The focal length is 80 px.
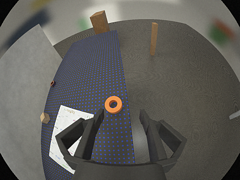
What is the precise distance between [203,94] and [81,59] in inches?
69.40

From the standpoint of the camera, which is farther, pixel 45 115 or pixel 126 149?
pixel 45 115

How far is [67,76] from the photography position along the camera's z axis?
1.500ft

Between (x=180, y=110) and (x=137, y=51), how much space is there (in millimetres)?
1374

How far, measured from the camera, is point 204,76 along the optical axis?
42.75 inches

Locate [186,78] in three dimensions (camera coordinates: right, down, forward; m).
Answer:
(1.173, -0.207, 1.139)

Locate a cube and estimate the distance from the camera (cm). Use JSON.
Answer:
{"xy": [45, 117], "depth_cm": 29.5}

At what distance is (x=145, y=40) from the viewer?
183.0cm

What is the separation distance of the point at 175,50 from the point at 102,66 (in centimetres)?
193.8

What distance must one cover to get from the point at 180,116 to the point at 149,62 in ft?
3.402

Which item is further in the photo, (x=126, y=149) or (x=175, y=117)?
(x=175, y=117)

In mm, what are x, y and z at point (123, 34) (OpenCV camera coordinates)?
(107, -1666, 2157)

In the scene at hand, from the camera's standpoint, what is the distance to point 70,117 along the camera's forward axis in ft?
1.044

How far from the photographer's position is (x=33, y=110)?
43.2cm

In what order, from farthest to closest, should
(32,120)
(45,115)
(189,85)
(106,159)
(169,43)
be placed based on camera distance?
(169,43)
(189,85)
(32,120)
(45,115)
(106,159)

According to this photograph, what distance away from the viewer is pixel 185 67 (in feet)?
4.113

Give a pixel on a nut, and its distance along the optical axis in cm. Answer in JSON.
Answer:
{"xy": [53, 84], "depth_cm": 42.9}

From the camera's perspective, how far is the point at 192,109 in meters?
0.887

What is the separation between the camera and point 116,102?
12.74 inches
